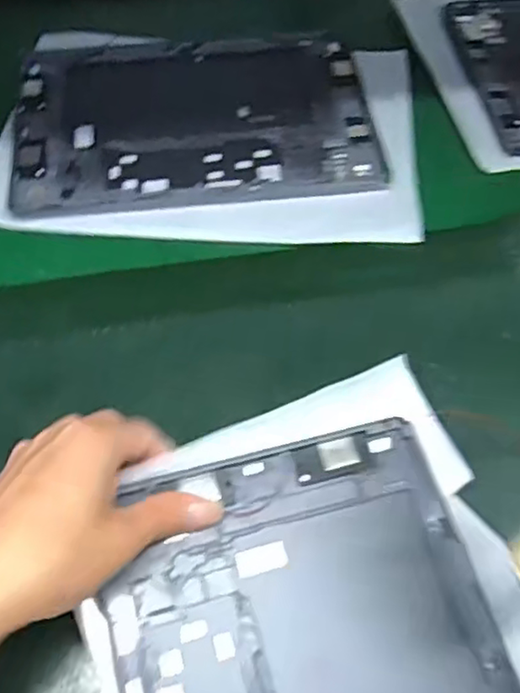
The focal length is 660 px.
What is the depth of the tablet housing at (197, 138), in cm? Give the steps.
Endpoints: (14, 138), (369, 112)
Physical size ≈ 25.6 cm
Size in the image = √((369 - 14)² + (138 - 112)²) = 356 px
Distance = focal length · physical size / size in the image = 660 · 25.6 / 356 = 47.5 cm
